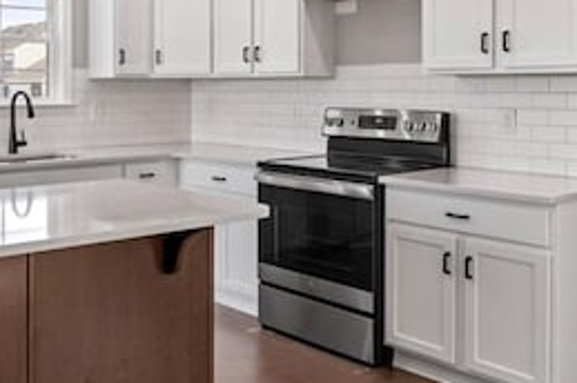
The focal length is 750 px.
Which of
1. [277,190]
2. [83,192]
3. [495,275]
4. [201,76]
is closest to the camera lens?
[83,192]

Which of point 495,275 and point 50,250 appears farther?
point 495,275

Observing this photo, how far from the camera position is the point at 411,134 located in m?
4.24

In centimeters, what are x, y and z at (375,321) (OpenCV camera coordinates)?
(39, 61, 385)

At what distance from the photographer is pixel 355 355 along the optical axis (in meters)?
3.91

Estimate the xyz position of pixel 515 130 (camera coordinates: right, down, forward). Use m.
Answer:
(1.08, -0.32, 3.97)

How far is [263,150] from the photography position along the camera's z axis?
5.08 m

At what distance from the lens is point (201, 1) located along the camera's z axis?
484cm

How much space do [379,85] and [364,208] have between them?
0.98 meters

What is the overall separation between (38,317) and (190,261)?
653mm

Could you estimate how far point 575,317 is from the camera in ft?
11.2

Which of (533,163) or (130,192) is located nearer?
(130,192)

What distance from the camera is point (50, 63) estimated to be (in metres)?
4.86

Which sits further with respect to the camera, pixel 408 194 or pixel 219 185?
pixel 219 185

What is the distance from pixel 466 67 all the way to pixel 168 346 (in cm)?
197

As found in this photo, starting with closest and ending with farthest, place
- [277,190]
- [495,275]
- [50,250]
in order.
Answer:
[50,250]
[495,275]
[277,190]

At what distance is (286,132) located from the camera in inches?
198

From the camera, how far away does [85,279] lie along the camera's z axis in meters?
2.48

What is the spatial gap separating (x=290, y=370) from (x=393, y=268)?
68 cm

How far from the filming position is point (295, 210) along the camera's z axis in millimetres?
4118

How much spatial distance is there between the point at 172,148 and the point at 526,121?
2.35 meters

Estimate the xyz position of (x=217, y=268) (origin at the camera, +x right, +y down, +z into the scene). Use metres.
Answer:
(-0.45, 0.47, 4.75)

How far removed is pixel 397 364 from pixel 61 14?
9.76 feet
